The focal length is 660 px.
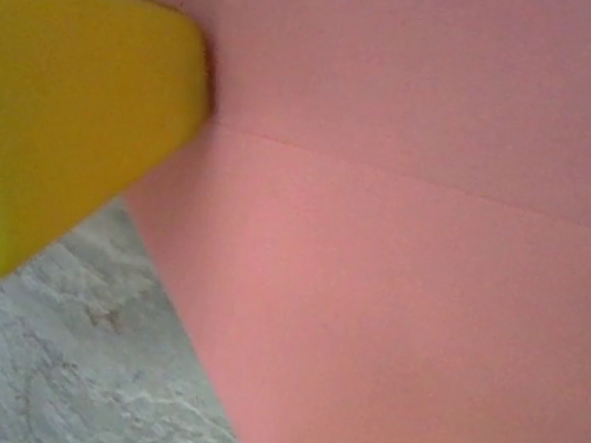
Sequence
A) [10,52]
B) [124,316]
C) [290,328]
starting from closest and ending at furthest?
[10,52], [290,328], [124,316]

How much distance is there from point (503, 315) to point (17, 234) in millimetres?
52

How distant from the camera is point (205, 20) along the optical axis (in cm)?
8.9

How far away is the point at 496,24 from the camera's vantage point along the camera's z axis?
0.210ft

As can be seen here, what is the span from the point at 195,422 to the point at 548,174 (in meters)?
0.072

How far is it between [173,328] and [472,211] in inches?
2.29

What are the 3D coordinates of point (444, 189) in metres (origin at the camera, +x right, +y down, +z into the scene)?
(0.016, -0.003, 0.070)

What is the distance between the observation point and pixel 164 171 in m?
0.100

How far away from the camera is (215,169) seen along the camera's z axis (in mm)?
92

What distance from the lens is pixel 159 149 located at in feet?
0.274

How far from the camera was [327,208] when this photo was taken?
3.18 inches

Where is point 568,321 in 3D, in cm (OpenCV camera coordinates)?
(2.6, 1.0, 6.4)

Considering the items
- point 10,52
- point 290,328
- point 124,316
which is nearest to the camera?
point 10,52

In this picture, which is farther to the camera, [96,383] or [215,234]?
[96,383]

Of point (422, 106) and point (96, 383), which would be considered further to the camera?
point (96, 383)

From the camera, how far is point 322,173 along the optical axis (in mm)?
80

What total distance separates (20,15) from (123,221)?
0.169 feet

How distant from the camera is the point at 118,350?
0.121m

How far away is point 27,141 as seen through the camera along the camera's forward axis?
6.8cm

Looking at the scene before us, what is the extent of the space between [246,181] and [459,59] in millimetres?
33

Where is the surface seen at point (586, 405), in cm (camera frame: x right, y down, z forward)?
(2.8, 1.8, 6.4)

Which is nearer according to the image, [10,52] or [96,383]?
[10,52]
